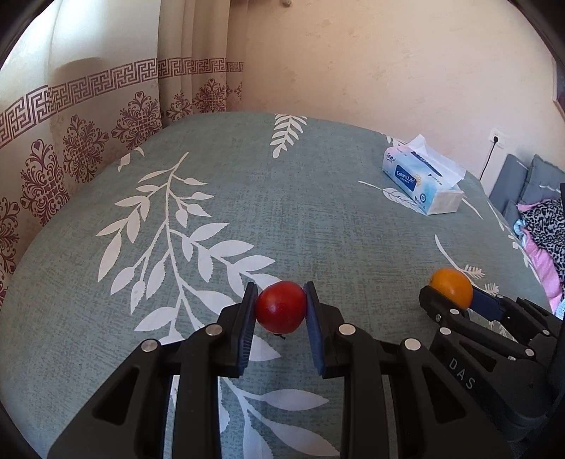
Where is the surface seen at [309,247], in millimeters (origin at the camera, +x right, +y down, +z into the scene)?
(27, 13, 198)

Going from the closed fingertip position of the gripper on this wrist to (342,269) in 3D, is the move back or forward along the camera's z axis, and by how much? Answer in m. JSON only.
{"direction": "forward", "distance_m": 0.053}

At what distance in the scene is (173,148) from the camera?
0.317m

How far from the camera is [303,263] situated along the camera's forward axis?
7.26 inches

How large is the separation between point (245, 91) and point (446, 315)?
3.598ft

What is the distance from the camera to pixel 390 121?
0.877 m

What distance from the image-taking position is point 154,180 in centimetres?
24.2

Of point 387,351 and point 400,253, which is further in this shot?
point 400,253

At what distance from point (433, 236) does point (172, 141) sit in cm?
43.7

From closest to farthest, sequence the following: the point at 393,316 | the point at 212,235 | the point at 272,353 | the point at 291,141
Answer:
the point at 272,353 → the point at 393,316 → the point at 212,235 → the point at 291,141

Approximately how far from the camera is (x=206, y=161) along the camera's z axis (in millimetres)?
293

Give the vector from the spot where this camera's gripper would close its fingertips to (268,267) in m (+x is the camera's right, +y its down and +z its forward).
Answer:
(-0.010, -0.006, 0.048)

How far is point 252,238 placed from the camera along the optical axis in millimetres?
199

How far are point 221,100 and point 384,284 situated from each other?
2.255 ft

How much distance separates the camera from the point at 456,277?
125 millimetres

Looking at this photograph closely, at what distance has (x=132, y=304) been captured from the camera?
13.5cm

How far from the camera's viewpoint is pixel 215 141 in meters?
0.342

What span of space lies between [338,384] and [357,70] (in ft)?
3.615

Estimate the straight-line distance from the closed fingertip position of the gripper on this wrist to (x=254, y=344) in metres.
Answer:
0.043

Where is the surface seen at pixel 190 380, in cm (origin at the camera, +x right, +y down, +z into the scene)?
(-2.6, 4.3, 4.9)

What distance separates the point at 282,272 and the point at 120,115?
446 mm

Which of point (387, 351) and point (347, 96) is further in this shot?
point (347, 96)

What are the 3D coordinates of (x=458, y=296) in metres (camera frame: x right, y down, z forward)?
(0.134, 0.048, 0.118)

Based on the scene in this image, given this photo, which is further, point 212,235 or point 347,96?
point 347,96

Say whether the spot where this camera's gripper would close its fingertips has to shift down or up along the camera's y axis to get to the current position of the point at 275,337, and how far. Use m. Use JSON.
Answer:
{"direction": "down", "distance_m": 0.036}

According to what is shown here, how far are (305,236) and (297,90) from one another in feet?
3.048

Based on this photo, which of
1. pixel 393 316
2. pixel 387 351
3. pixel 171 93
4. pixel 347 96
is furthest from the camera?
pixel 347 96
